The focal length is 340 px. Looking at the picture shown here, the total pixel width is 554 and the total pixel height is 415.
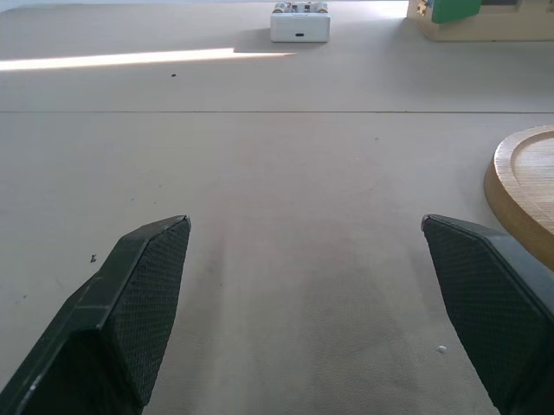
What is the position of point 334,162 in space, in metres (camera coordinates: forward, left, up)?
(0.182, -0.031, 0.025)

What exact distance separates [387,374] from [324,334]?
0.022 m

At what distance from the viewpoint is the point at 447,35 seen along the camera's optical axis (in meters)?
0.336

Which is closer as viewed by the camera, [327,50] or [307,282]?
[307,282]

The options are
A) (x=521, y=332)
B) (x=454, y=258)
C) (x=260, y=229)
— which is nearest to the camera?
(x=521, y=332)

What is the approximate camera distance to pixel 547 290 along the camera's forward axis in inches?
2.37

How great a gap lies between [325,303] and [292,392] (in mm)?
32

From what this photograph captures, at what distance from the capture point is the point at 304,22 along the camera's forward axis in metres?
0.334

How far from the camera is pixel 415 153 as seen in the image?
7.31 inches

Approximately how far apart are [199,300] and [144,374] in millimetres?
53

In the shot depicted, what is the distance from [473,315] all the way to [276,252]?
0.076 meters

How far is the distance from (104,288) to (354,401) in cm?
7.3

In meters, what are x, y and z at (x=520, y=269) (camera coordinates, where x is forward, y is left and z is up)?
(0.065, -0.047, -0.012)

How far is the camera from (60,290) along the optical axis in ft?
0.412

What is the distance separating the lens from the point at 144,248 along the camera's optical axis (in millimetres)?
71

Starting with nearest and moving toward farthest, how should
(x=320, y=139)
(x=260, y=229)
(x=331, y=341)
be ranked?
1. (x=331, y=341)
2. (x=260, y=229)
3. (x=320, y=139)

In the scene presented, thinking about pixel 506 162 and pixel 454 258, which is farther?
pixel 506 162

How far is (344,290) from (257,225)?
0.047 m

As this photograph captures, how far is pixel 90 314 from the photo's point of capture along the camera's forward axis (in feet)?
0.187

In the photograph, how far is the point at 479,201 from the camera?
0.155 metres

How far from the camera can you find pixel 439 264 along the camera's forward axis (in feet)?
0.301

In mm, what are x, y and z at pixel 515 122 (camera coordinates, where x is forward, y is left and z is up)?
(208, -147, 54)

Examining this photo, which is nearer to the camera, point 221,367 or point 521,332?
point 521,332
